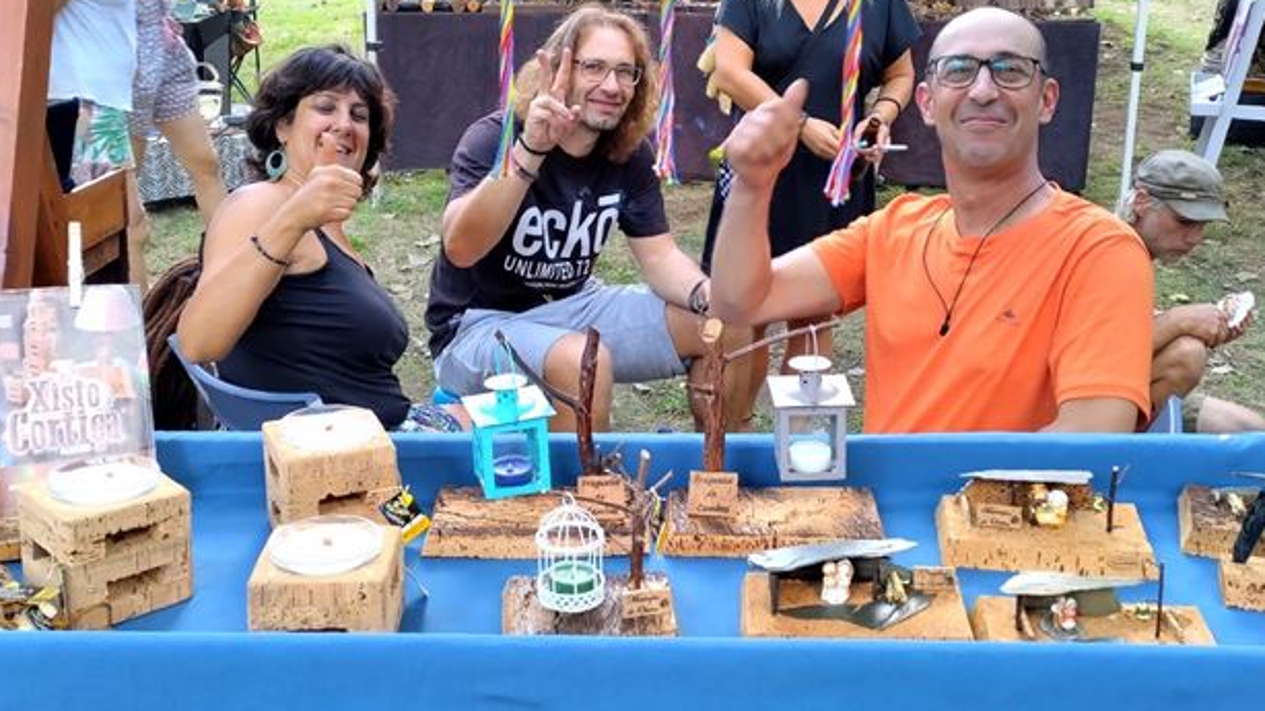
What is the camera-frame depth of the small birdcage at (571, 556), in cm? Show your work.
Edges: (568, 497), (570, 615)
Physical span across the line of sight ≈ 13.4 cm
Apparent span = √((570 − 568)² + (615 − 497)²) = 118 px
Focal length ≈ 1350 px
Depth = focal length × physical span ÷ apparent span = 1350 × 13.4 ÷ 118 = 153.3 cm
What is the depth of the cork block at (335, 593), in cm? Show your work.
Edges: (249, 576), (404, 576)
Physical span across the line of sight ≈ 16.2 cm
Apparent span = 404 − 249 = 155 px
Depth = focal length × physical span ÷ apparent span = 1350 × 16.2 ÷ 155 = 141.1 cm
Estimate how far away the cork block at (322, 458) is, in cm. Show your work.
Edges: (263, 466), (398, 466)
Physical span across the line of sight ≈ 16.3 cm
Apparent span = 398 − 263 = 135 px
Depth = focal length × physical span ÷ apparent span = 1350 × 16.3 ÷ 135 = 163.0 cm
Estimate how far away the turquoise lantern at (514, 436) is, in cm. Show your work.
Edges: (510, 373), (510, 497)
Physical span across the line of sight ≈ 16.2 cm
Apparent span = 497 − 373 = 124 px
Depth = focal length × physical span ÷ apparent span = 1350 × 16.2 ÷ 124 = 176.4 cm
